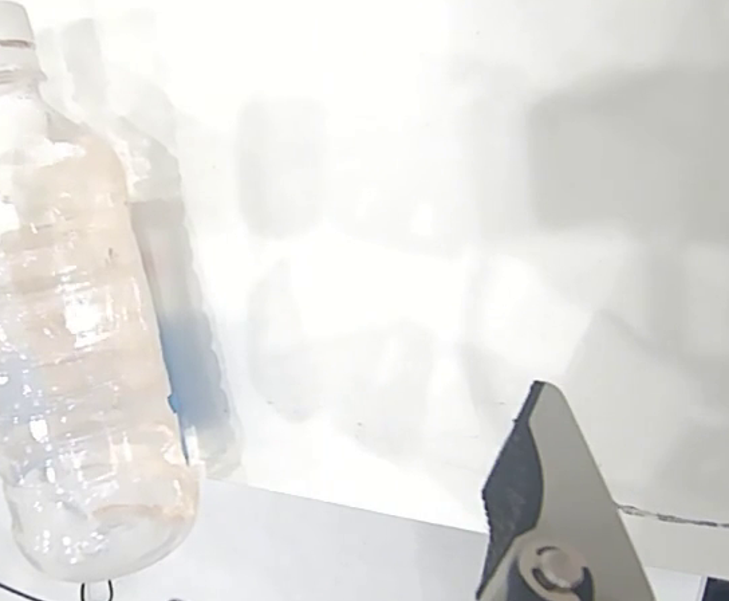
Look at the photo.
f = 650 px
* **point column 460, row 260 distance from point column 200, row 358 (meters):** 0.10
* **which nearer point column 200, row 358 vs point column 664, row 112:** point column 664, row 112
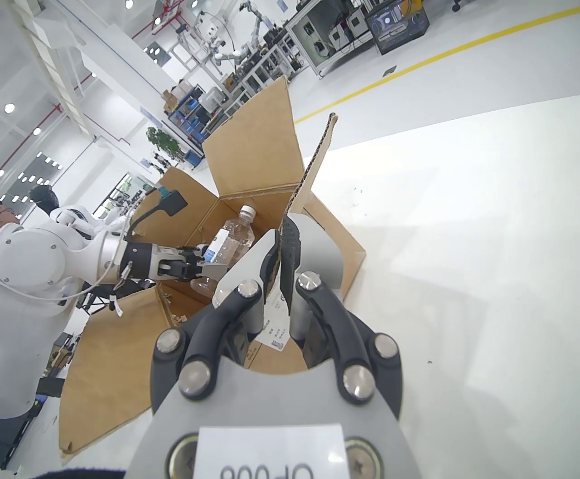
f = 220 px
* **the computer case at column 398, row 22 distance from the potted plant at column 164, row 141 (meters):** 6.43
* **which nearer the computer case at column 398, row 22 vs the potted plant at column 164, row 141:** computer case
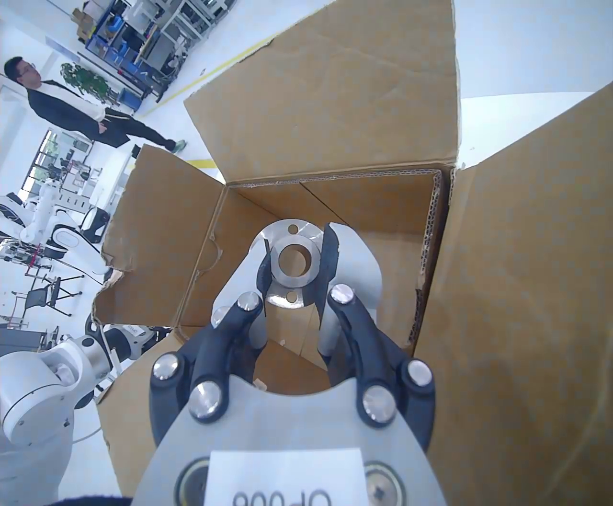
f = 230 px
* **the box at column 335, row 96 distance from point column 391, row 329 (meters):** 0.27
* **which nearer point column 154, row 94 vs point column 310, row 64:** point column 310, row 64
